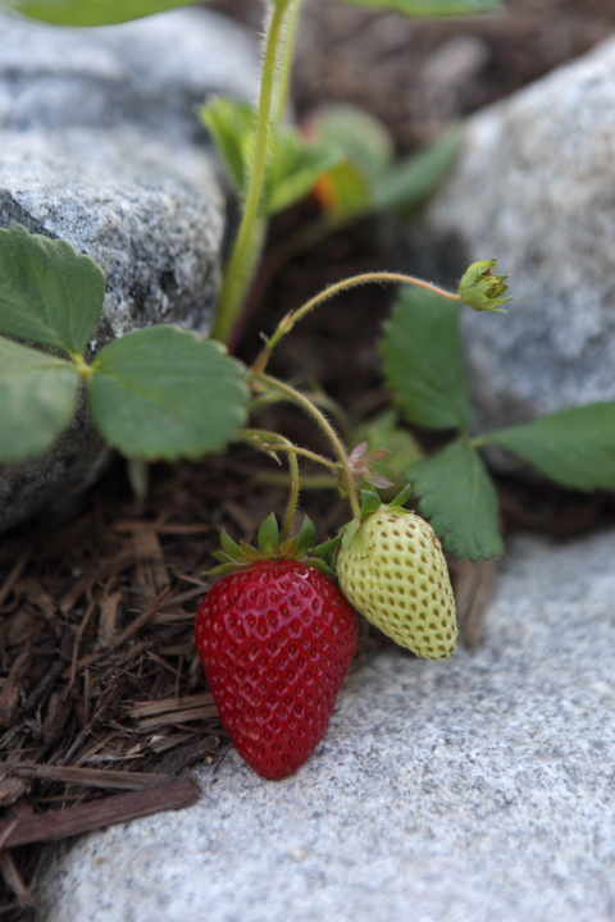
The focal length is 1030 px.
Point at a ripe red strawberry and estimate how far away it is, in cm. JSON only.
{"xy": [274, 660], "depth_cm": 18.2}
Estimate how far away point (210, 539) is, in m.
0.230
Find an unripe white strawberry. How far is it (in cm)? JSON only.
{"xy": [400, 582], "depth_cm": 18.2}
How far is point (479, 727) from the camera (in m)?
0.194
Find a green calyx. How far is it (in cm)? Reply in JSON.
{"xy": [269, 548], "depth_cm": 19.3}
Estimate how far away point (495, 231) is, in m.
0.269
